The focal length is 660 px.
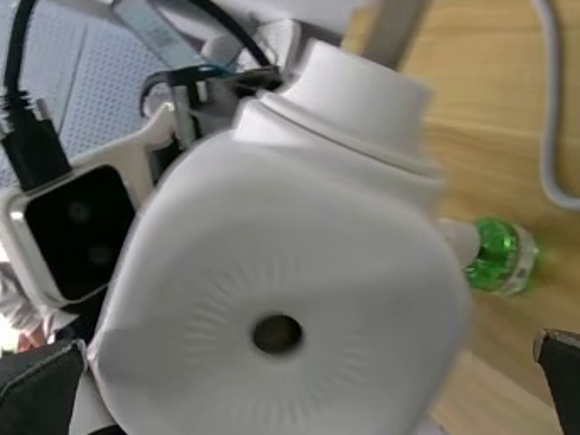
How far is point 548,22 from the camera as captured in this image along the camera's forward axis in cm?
43.1

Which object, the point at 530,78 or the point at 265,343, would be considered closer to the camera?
the point at 265,343

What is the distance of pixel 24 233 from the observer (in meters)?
0.222

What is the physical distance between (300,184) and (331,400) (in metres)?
0.039

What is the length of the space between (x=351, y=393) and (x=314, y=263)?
26 millimetres

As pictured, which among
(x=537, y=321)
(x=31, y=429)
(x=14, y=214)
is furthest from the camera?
(x=537, y=321)

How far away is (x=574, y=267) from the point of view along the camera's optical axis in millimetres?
378

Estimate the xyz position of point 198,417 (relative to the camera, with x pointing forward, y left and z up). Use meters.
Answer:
(0.109, 0.016, -0.034)

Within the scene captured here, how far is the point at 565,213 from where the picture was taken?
39.3 centimetres

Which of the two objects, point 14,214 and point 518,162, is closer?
point 14,214

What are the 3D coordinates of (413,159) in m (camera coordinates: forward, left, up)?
(0.108, -0.020, 0.009)

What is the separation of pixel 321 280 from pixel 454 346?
0.024 m

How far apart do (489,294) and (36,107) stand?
12.19 inches

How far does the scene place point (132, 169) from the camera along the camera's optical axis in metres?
0.244

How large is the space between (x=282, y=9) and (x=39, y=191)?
0.629m

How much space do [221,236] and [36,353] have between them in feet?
0.103

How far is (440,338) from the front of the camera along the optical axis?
0.333ft

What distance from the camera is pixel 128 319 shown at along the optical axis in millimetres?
103

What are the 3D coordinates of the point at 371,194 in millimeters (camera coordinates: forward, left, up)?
(94, -11, 3)

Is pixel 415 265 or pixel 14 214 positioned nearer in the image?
pixel 415 265

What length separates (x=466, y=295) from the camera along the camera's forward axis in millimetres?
100

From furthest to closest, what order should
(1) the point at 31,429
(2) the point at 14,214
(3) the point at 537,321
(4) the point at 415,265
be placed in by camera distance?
(3) the point at 537,321 > (2) the point at 14,214 > (4) the point at 415,265 > (1) the point at 31,429

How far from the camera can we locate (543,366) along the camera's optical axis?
0.321ft
